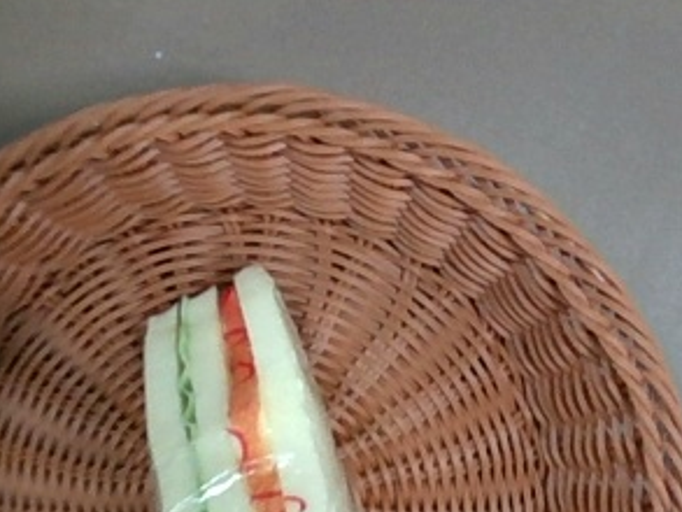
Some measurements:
**Is the basket at pixel (562, 450) less than 40 centimetres from the camera?
A: No
B: Yes**
B: Yes

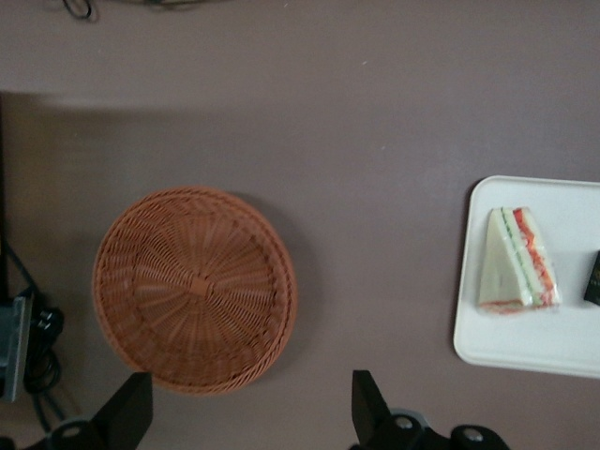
**Is point (347, 232) less than 30 centimetres from the camera?
A: Yes
B: No**
B: No

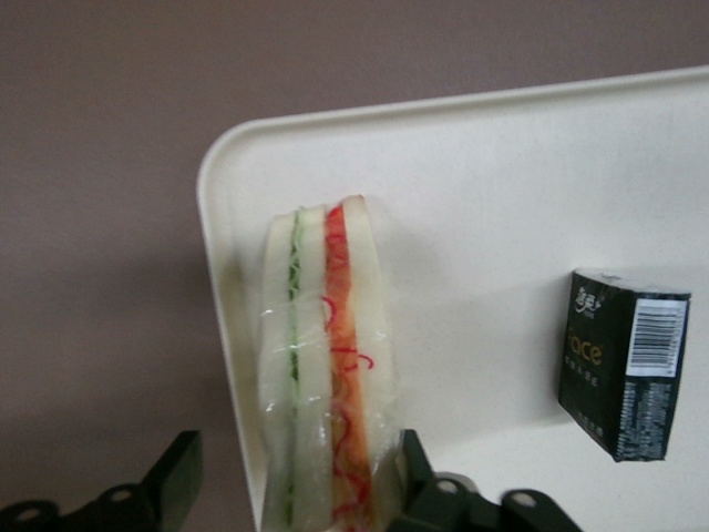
**Is the small dark box at pixel (623, 361) less than 40 centimetres from the camera?
A: No
B: Yes**
B: Yes

